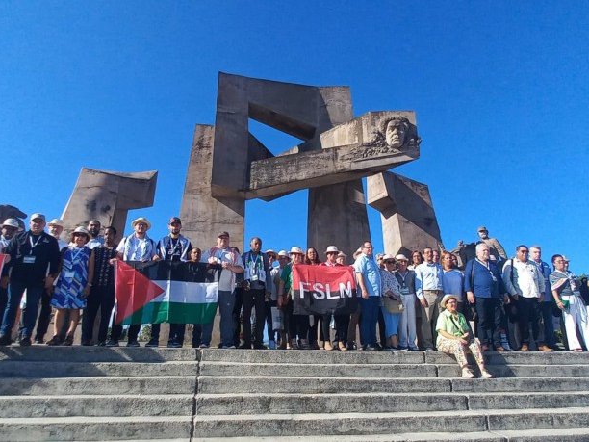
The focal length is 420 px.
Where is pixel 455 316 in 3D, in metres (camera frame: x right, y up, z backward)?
(2.59, -1.53, -6.82)

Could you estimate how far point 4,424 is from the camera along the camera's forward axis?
3.90 m

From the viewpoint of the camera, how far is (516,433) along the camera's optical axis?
188 inches

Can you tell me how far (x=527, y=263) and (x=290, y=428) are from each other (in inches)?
238

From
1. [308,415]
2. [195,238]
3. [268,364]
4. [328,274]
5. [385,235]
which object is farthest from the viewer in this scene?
[385,235]

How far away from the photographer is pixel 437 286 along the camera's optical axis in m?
7.95

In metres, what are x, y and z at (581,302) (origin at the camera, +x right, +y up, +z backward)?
(5.64, -1.61, -8.37)

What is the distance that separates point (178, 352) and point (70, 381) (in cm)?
134

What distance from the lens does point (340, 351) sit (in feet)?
20.3

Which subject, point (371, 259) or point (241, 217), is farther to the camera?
point (241, 217)

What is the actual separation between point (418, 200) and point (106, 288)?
33.8 ft

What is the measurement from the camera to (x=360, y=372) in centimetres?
581

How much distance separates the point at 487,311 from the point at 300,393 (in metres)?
4.29

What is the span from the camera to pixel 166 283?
691cm

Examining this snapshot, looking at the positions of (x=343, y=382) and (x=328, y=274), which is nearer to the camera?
(x=343, y=382)

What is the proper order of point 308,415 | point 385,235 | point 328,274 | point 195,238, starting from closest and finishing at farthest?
point 308,415 → point 328,274 → point 195,238 → point 385,235

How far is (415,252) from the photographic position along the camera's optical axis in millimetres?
9168

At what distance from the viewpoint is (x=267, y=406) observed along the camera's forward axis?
15.5ft

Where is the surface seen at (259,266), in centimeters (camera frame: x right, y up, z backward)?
(-62, -79, -732)

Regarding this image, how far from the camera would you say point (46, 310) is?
612cm

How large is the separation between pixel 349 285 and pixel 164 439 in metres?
4.25

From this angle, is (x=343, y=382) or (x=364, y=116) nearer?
(x=343, y=382)

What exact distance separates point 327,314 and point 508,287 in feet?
11.6
